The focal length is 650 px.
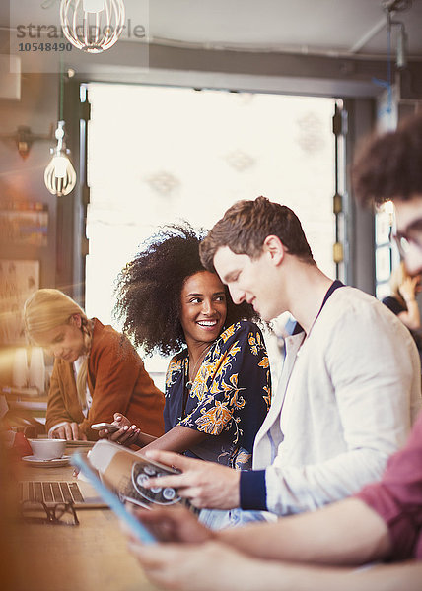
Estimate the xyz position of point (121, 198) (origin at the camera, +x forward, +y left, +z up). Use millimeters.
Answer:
(4363, 599, 652)

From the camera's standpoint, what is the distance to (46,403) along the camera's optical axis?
2639 millimetres

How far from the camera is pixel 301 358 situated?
3.72 feet

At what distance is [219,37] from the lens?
423cm

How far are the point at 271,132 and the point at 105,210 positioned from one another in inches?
52.7

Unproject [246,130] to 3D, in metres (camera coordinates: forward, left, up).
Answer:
(4.66, -0.25, 1.18)

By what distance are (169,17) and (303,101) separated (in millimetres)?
1265

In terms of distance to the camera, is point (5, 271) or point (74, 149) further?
point (74, 149)

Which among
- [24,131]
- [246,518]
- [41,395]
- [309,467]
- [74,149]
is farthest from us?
[74,149]

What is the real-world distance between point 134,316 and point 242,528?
4.85ft

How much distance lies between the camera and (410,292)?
164 inches

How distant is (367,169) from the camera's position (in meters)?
0.85

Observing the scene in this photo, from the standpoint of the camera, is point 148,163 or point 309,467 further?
point 148,163

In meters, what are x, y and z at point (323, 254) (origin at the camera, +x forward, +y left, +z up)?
(4.80, -0.83, 0.30)

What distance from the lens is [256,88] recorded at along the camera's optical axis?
459cm

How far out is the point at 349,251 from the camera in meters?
4.79

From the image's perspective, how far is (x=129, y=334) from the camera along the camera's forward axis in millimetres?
2340

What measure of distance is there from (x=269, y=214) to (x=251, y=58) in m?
3.37

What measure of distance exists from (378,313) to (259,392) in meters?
0.72

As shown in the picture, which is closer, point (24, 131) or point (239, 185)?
point (24, 131)

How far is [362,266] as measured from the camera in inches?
188

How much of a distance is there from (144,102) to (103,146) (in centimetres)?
44

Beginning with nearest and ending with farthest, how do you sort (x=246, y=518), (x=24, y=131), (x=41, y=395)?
1. (x=246, y=518)
2. (x=41, y=395)
3. (x=24, y=131)
